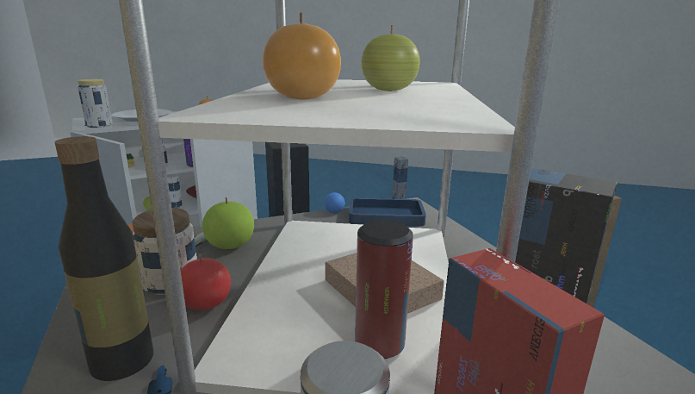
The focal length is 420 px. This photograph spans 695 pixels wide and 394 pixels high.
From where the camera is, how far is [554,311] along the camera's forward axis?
0.231 metres

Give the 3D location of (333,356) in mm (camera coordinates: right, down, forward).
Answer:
(-8, 97, 257)

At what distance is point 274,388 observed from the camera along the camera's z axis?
1.283 feet

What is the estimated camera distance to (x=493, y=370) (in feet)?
0.866

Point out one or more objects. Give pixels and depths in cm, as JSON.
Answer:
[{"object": "ball", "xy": [334, 203], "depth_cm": 79.7}, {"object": "tray", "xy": [387, 209], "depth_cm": 83.8}, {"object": "bottle", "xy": [101, 268], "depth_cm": 37.4}, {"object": "key", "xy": [160, 384], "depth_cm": 40.4}]

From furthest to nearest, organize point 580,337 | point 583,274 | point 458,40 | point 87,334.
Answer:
point 458,40 > point 583,274 > point 87,334 > point 580,337

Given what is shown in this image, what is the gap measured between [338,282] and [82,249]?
28.3 cm

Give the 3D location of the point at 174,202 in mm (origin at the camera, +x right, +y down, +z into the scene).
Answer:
(-679, 20, 1668)

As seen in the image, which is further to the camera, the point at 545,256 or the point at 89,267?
the point at 545,256

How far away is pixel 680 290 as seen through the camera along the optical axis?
2153 millimetres

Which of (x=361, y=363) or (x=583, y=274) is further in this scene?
(x=583, y=274)

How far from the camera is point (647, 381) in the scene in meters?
0.422

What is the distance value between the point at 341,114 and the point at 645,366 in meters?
0.409

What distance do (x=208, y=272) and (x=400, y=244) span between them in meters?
0.247

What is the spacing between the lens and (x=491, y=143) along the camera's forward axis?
0.952 ft

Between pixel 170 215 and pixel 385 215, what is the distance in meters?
0.475

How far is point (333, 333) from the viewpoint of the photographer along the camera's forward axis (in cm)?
46.6

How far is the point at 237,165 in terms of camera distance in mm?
1627
